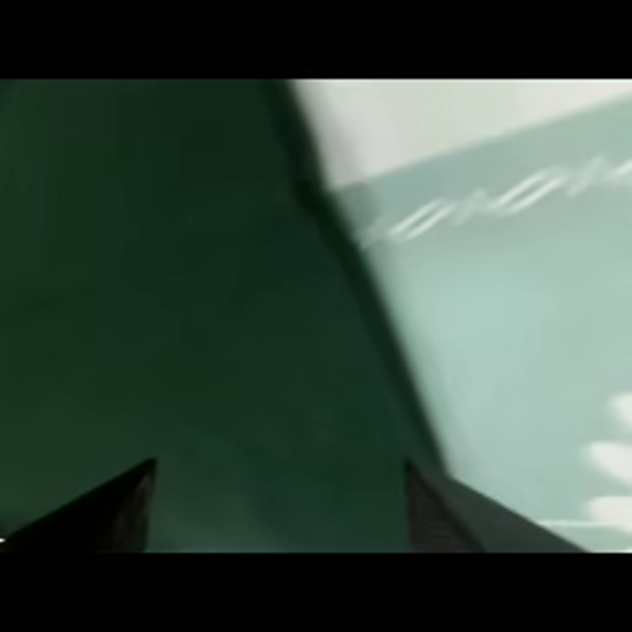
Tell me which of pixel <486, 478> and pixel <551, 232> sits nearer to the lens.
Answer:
pixel <551, 232>
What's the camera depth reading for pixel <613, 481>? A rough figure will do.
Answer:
approx. 23 centimeters
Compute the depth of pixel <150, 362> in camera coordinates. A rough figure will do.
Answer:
approx. 31 centimeters
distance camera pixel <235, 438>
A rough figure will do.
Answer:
approx. 31 centimeters
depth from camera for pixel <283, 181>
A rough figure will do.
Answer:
approx. 25 centimeters
